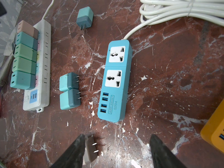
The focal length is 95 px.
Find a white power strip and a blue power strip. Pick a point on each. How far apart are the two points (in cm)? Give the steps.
White power strip: pixel (43, 65), depth ≈ 30.5 cm
Blue power strip: pixel (116, 81), depth ≈ 19.2 cm
Difference in the image plane ≈ 24.0 cm
Depth difference = 30.5 - 19.2 = 11.3 cm
Distance = √(difference in the image plane² + depth difference²) = √(24.0² + 11.3²) = 26.5 cm
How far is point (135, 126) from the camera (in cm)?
19.0
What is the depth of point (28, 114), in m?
0.325
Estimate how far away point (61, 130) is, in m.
0.258
